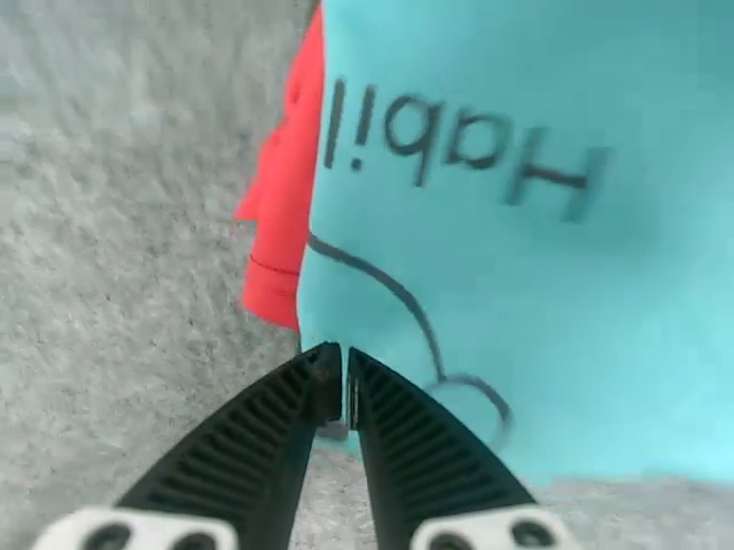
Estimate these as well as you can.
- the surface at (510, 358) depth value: 134 mm
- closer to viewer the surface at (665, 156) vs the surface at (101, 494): The surface at (665, 156)
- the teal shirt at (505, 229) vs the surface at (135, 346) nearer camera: The teal shirt at (505, 229)
